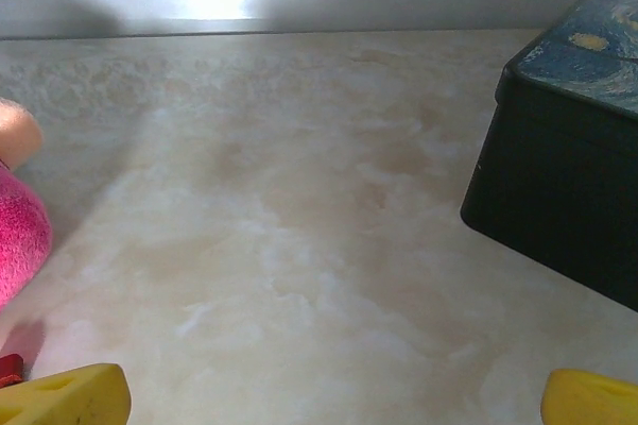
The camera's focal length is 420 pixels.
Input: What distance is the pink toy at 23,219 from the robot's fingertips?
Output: 5.9 in.
